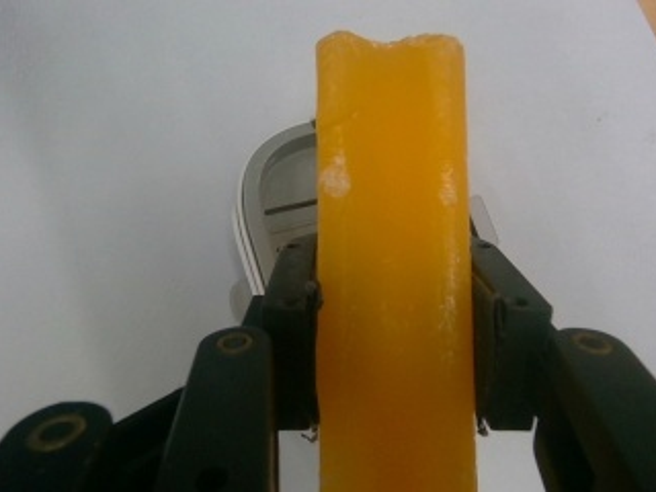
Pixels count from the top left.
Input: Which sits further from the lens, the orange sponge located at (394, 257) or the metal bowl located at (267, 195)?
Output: the metal bowl
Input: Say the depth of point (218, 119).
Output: 22.9 centimeters
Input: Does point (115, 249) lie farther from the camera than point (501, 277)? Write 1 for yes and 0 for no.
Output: 1
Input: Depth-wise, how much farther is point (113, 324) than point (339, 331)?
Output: 12.7 centimeters
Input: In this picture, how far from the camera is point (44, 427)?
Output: 5.9 centimeters
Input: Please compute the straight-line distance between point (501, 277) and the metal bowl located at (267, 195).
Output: 11.7 centimeters
